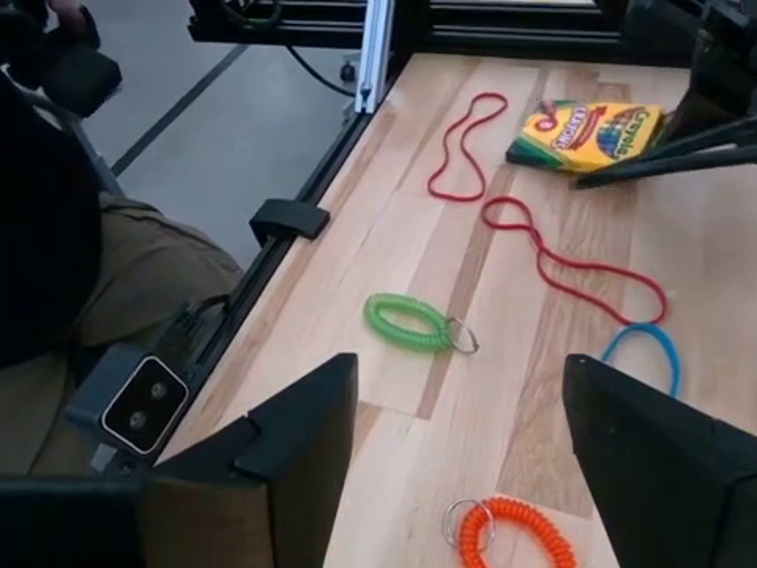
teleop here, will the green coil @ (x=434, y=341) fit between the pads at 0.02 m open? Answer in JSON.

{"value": false}

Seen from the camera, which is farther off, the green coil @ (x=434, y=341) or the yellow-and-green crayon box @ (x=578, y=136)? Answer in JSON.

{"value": "yellow-and-green crayon box"}

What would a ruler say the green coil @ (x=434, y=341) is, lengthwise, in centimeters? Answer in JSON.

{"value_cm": 5.8}

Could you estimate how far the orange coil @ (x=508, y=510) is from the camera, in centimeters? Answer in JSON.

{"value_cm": 24.4}

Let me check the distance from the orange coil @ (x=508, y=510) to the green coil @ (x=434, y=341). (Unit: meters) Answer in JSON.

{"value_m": 0.103}

